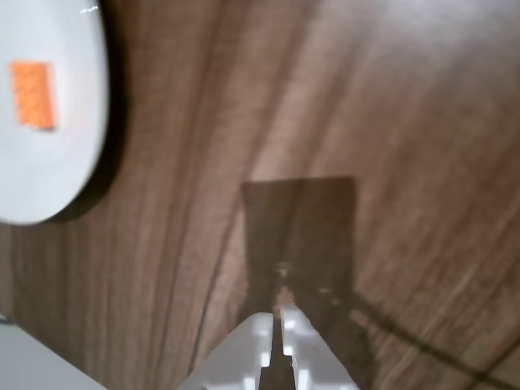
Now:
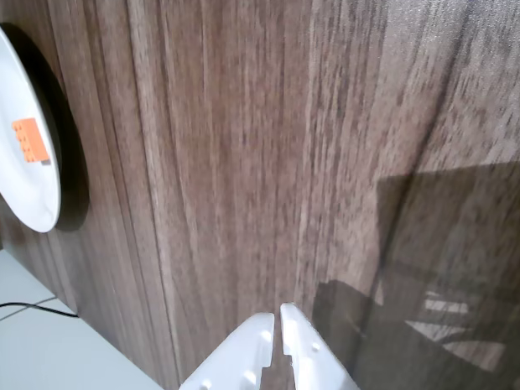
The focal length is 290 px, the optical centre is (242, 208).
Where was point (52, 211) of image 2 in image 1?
[50, 199]
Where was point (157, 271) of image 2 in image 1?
[203, 297]
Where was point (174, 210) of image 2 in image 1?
[271, 238]
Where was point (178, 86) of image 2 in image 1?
[352, 106]
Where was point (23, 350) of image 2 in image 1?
out of view
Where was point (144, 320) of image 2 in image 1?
[150, 346]
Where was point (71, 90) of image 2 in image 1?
[137, 48]
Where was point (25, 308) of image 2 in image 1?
out of view
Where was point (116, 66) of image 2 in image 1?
[248, 48]
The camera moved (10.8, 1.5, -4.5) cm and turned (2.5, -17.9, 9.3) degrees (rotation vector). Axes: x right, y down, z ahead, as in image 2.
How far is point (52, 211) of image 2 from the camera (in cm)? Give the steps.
In image 1: (50, 199)
Lens distortion: small
Corrected for the turn = (50, 199) rotated by (-2.5, 17.9, -9.3) degrees = (162, 232)
Parallax in x = 162 - 52 = 110 px
Pixels from centre = 162 - 242 = -80 px
Depth = (focal length * move right - pixels from centre * move ahead) / parallax = (290 * 10.8 - (-80) * (-4.5)) / 110 = (3132 - 360) / 110 = 2772 / 110 = 25.2 cm
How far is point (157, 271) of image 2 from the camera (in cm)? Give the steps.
In image 1: (203, 297)
Lens distortion: small
Corrected for the turn = (203, 297) rotated by (-2.5, 17.9, -9.3) degrees = (311, 310)
Parallax in x = 311 - 157 = 154 px
Pixels from centre = 311 - 242 = 69 px
Depth = (focal length * move right - pixels from centre * move ahead) / parallax = (290 * 10.8 - 69 * (-4.5)) / 154 = (3132 - (-310.5)) / 154 = 3442.5 / 154 = 22.4 cm
